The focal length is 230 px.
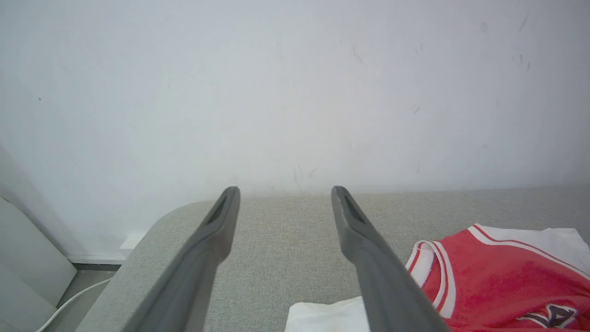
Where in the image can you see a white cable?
[69, 301]

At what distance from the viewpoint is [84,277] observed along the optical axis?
761 mm

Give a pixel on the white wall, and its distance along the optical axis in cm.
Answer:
[295,91], 41.5 cm

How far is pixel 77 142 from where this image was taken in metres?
0.490

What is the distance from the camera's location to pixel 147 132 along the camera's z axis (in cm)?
47.2

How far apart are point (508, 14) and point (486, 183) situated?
1.113 feet

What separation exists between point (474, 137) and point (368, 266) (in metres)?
0.512

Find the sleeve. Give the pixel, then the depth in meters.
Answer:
[327, 317], 0.225 meters

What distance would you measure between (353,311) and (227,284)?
14.8cm

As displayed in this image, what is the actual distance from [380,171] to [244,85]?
332 millimetres

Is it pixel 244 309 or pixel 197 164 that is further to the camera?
pixel 197 164

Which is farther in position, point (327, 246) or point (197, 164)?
point (197, 164)

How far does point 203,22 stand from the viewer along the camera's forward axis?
0.360m

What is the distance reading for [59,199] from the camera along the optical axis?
595 mm

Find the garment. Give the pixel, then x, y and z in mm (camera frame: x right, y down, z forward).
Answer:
(498,286), at (200, 123, 211)

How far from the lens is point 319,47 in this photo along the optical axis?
1.227ft

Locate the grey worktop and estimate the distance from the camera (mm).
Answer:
(286,240), 330 mm

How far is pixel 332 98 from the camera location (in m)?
0.419

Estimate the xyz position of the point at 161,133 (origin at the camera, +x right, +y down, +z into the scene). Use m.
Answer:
(-0.276, -0.056, 0.473)

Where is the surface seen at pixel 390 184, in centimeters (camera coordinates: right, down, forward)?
(22.1, 5.5, 51.4)

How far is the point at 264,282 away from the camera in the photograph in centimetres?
27.0

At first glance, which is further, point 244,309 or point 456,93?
point 456,93
